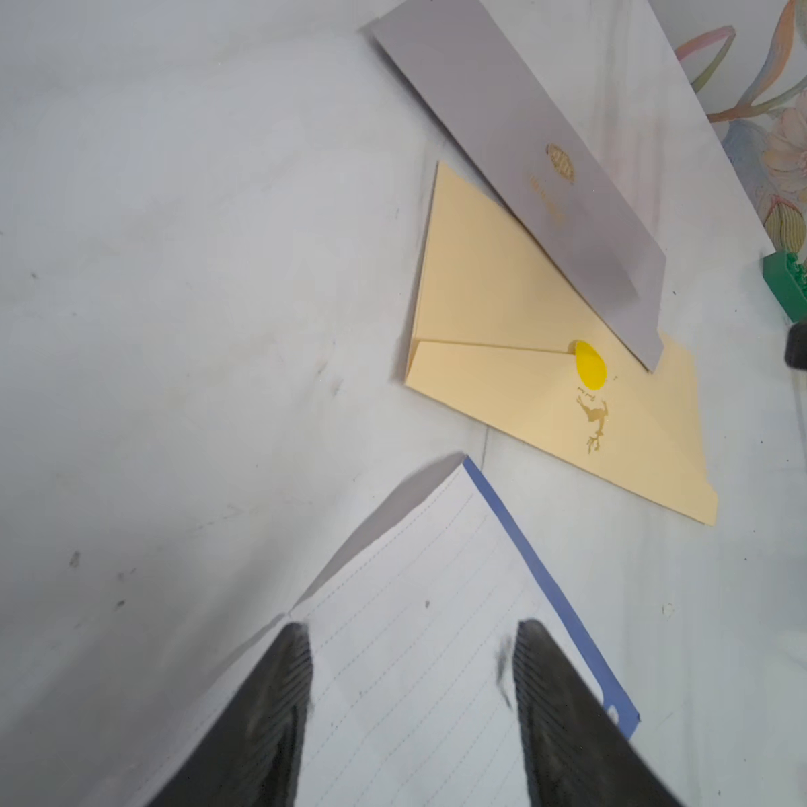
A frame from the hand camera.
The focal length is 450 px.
Quick sanity check: is the grey envelope at (517,160) closer than 50 centimetres to the end effector tips? Write 1 for yes and 0 for no.
1
